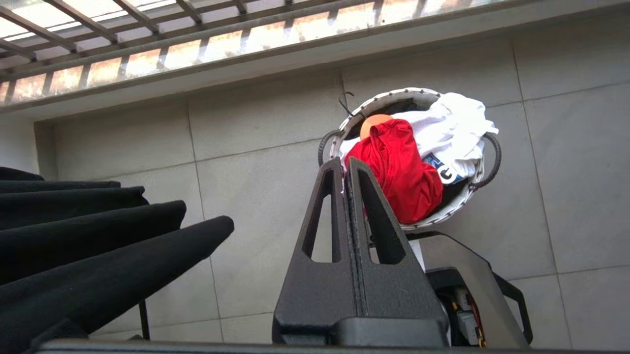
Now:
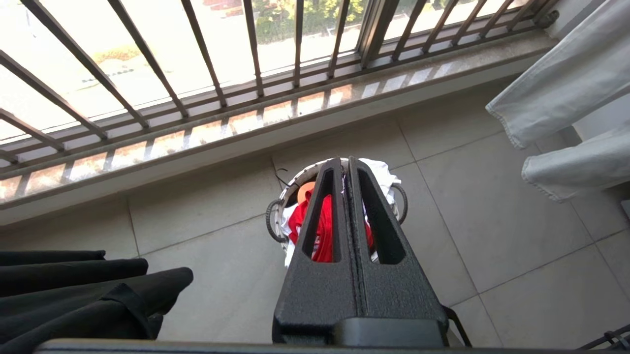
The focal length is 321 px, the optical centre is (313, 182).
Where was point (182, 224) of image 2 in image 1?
[238, 136]
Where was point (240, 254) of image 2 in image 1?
[293, 177]
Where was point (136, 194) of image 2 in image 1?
[195, 97]
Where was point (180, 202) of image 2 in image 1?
[238, 112]
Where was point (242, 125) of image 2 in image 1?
[310, 30]
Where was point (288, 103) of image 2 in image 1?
[370, 5]
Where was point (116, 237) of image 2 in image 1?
[175, 139]
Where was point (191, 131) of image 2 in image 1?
[249, 31]
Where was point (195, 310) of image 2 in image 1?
[243, 224]
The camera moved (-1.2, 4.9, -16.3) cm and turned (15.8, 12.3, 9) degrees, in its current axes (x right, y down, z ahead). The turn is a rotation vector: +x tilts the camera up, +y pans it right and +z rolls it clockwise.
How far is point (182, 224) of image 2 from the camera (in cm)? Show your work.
Same point in image 1: (238, 136)
Lens distortion: small
With the camera's turn undone = (238, 136) rotated by (-15.8, -12.3, -9) degrees = (160, 244)
Disparity in x = 160 - 182 = -22 px
Pixels from centre = 160 - 313 = -153 px
Depth = (focal length × move right - pixels from centre × move ahead) / disparity = (321 × (-1.2) - (-153) × (-16.3)) / (-22) = (-385.2 - 2493.9) / (-22) = -2879.1 / (-22) = 130.9 cm
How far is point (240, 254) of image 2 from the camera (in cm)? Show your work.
Same point in image 1: (293, 177)
Lens distortion: small
With the camera's turn undone = (293, 177) rotated by (-15.8, -12.3, -9) degrees = (226, 278)
Disparity in y = 278 - 254 = 24 px
Pixels from centre = 278 - 182 = 96 px
Depth = (focal length × move down - pixels from centre × move ahead) / disparity = (321 × 4.9 - 96 × (-16.3)) / 24 = (1572.9 - (-1564.8)) / 24 = 3137.7 / 24 = 130.7 cm
